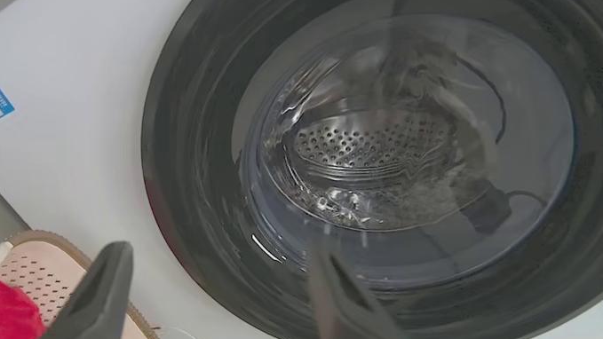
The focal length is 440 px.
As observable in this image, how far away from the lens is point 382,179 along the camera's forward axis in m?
0.51

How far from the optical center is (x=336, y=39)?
0.40 m

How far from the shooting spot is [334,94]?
0.45 meters

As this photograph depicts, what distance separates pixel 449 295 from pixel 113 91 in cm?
42.8

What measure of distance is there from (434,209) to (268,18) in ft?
0.93

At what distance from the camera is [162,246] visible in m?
0.55

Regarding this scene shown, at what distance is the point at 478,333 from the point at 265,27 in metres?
0.40

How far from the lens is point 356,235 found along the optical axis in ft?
1.77

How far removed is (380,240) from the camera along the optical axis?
53.9 centimetres

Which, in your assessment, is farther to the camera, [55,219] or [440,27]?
[55,219]

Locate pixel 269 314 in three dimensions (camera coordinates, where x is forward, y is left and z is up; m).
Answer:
(0.538, 0.041, -0.181)

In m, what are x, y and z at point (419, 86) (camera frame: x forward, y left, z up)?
(0.446, -0.109, 0.078)

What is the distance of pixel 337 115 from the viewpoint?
469 mm

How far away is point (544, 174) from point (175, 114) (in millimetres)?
357

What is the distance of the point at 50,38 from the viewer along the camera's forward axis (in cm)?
41.5

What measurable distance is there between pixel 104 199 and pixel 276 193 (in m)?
0.22

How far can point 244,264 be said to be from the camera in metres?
0.51

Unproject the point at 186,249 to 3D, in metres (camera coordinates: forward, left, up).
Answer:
(0.500, 0.136, -0.095)

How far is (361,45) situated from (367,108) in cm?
7.3
